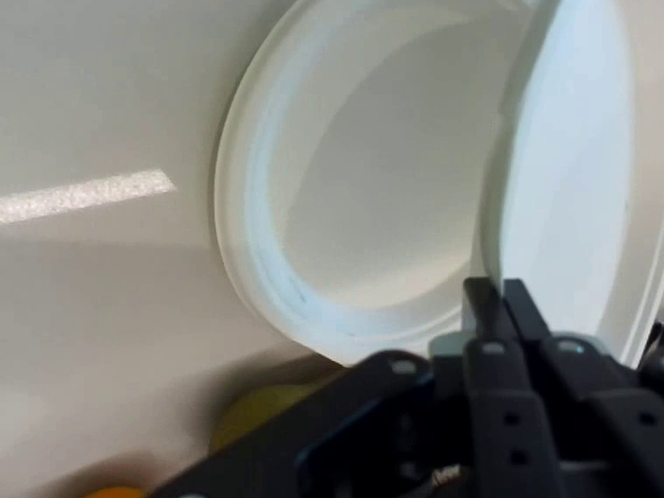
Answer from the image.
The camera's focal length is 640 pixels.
Prompt: Depth reading at the white plate at [579, 163] in inches? Roughly is fine. Leave out the unit.
Response: 8

Prompt: How far back from the lens is pixel [639, 426] in inches? Roughly is fine. Leave out the unit.
Response: 4

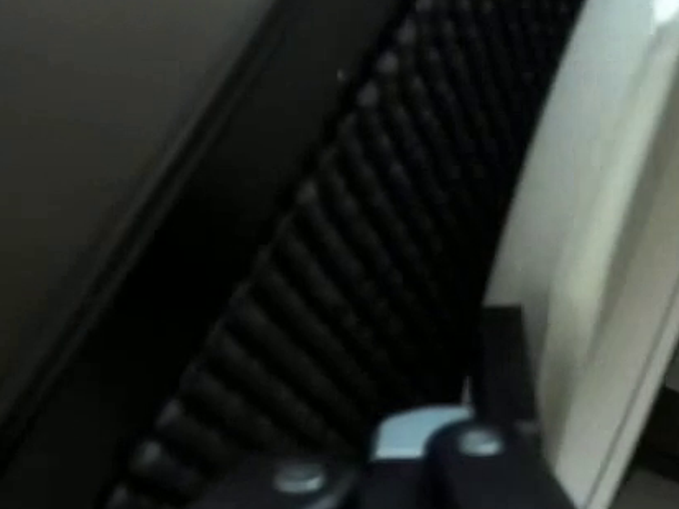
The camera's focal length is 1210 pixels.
Prompt: Depth reading at the raised-edged shelf at [32, 100] in inches? Roughly is fine. Leave out the unit.
Response: 6

Prompt: How far back from the lens is pixel [553, 486] in inches? Roughly is fine. Leave out the unit.
Response: 4

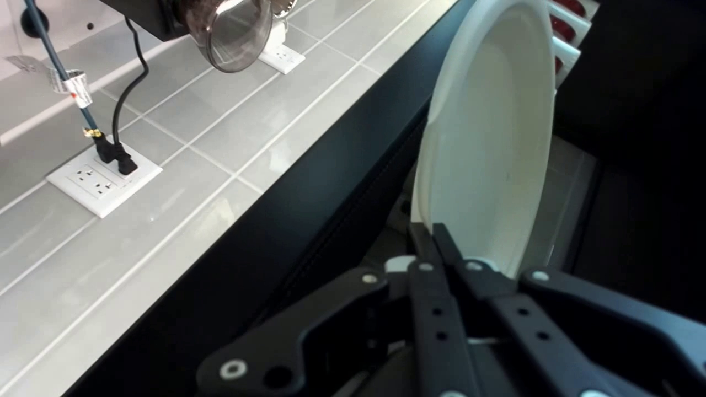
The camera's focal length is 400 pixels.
Prompt: Depth reading at the white plate at [491, 127] in inches? Roughly is fine. Leave out the unit.
Response: 8

Prompt: How far back from the lens is pixel [112, 80] in inches? Roughly is fine. Leave out the unit.
Response: 29

